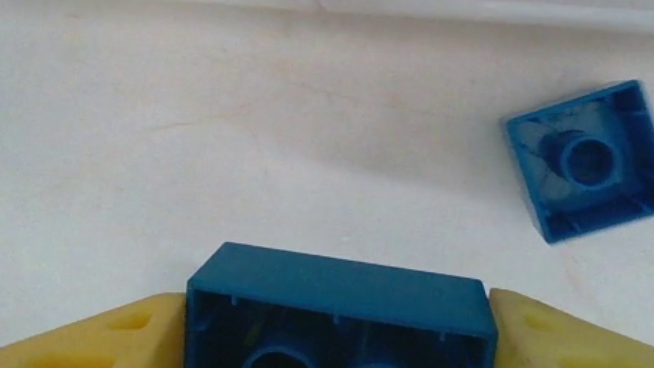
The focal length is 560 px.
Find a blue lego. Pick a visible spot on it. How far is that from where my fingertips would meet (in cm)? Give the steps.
Where the fingertips would meet: at (335, 324), depth ≈ 9.4 cm
Blue lego: at (328, 362), depth ≈ 8.8 cm
Forward = object depth − fingertip depth = 8.8 − 9.4 = -0.6 cm
Right of the fingertips ≈ -0.1 cm
Down from the fingertips ≈ 0.4 cm
Total distance = √(forward² + right² + down²) = √((-0.6)² + (-0.1)² + 0.4²) = 0.7 cm
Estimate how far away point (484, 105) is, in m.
0.158
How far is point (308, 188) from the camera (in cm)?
16.8
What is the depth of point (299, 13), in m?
0.166
